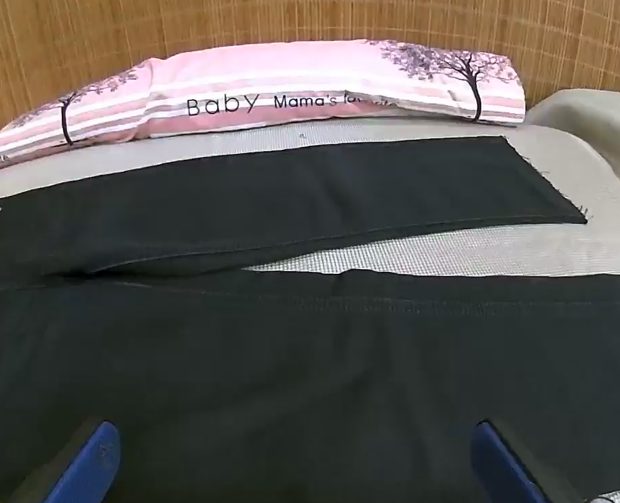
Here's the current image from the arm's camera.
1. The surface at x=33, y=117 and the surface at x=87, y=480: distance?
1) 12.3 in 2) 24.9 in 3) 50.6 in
2) 24.9 in
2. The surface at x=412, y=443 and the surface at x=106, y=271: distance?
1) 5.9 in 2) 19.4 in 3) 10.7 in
3) 10.7 in
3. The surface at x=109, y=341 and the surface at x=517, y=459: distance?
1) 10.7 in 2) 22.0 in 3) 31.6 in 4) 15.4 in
1) 10.7 in
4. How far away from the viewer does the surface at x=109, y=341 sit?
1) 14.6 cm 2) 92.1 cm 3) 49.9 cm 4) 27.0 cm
4) 27.0 cm
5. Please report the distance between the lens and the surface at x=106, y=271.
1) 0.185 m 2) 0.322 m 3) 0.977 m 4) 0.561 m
2) 0.322 m
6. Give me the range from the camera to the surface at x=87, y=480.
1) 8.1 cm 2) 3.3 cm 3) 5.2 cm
1) 8.1 cm
